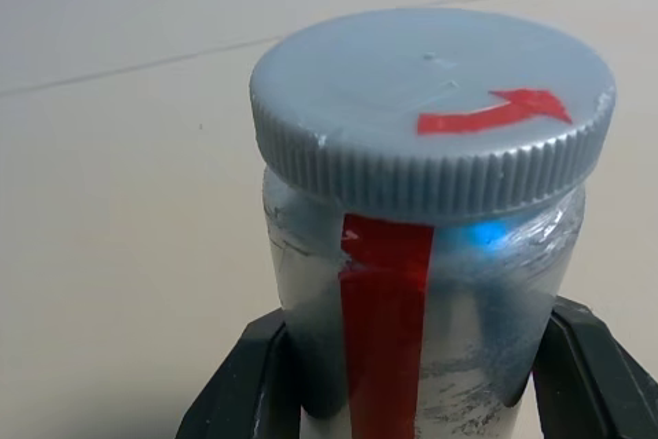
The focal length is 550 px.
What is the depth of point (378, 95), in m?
0.071
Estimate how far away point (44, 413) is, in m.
0.159
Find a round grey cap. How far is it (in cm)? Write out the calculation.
Pixel: (433, 114)
Opposite edges: (254, 116), (610, 116)
Size in the image = 610 - 254 = 356 px
Physical size: about 4.5 cm
Distance from the camera = focal length * physical size / size in the image = 550 * 4.5 / 356 = 7.0 cm
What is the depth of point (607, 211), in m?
0.236
